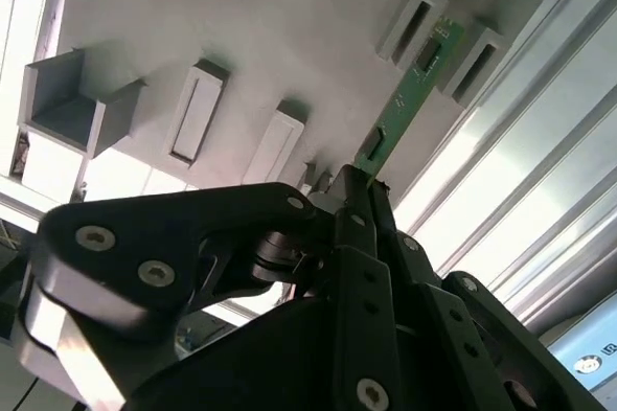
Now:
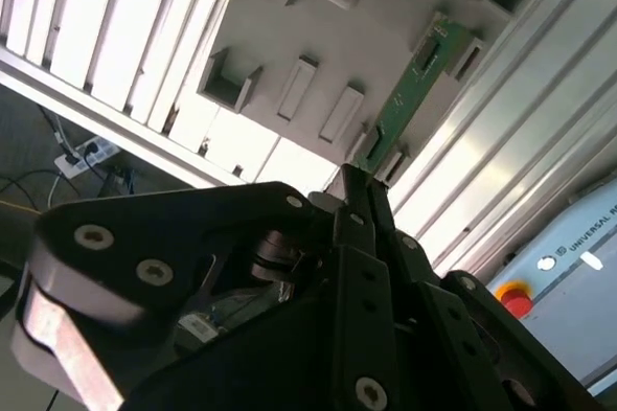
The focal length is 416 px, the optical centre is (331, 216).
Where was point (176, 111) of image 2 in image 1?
[28, 143]
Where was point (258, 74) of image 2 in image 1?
[135, 91]
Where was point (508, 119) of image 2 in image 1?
[534, 157]
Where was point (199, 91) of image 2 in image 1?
[24, 121]
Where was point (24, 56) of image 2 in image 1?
out of view
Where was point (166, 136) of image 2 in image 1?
[19, 181]
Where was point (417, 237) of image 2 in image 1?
hidden
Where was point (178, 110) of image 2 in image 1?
[29, 141]
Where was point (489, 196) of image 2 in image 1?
[502, 264]
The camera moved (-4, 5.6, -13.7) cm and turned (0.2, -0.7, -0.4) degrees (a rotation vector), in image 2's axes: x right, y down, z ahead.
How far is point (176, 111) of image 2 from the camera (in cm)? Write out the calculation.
Same point in image 1: (28, 143)
Lens distortion: small
Corrected for the turn = (28, 143) rotated by (-0.2, 0.7, 0.4) degrees = (36, 143)
Parallax in x = 36 - 176 = -140 px
Pixels from centre = 36 - 331 = -295 px
Depth = (focal length · move right - pixels from centre · move ahead) / parallax = (416 · (-4) - (-295) · (-13.7)) / (-140) = (-1664 - 4041.5) / (-140) = -5705.5 / (-140) = 40.8 cm
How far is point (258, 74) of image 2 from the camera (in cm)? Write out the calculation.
Same point in image 1: (135, 91)
Lens distortion: small
Corrected for the turn = (135, 91) rotated by (-0.2, 0.7, 0.4) degrees = (142, 92)
Parallax in x = 142 - 258 = -116 px
Pixels from centre = 142 - 331 = -189 px
Depth = (focal length · move right - pixels from centre · move ahead) / parallax = (416 · (-4) - (-189) · (-13.7)) / (-116) = (-1664 - 2589.3) / (-116) = -4253.3 / (-116) = 36.7 cm
